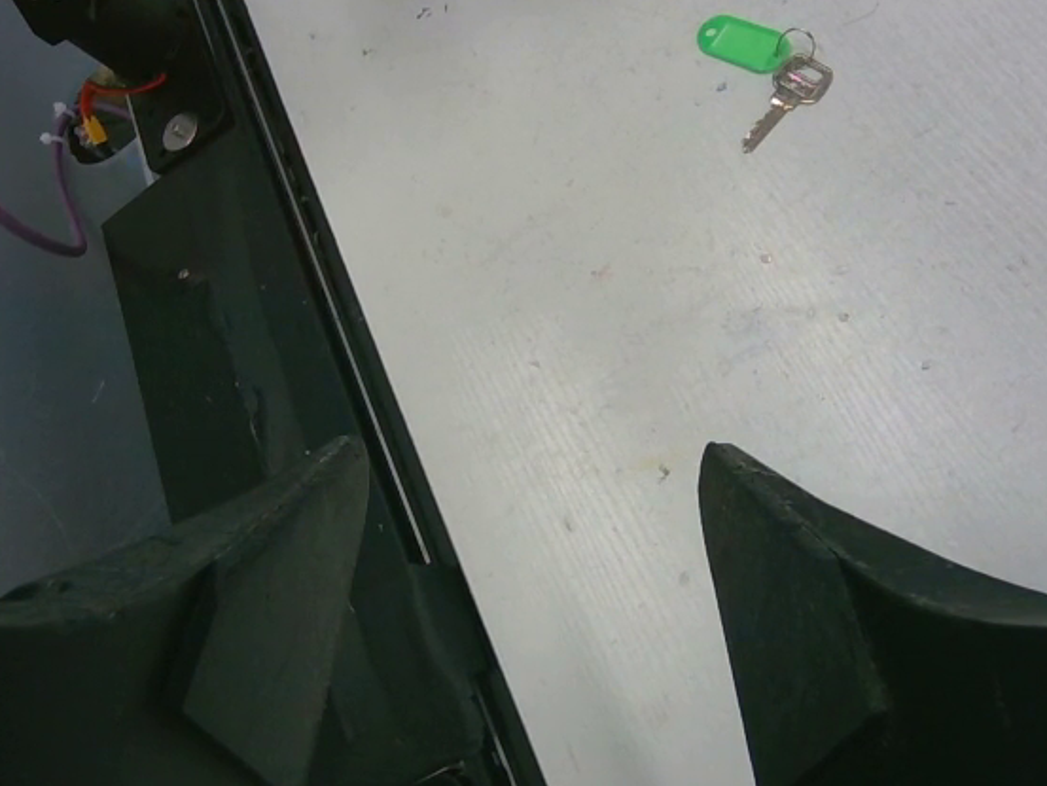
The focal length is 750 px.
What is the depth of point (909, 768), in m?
0.068
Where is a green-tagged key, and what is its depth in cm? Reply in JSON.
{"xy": [760, 48], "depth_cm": 36.1}
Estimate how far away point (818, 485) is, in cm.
30.4
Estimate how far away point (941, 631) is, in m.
0.061
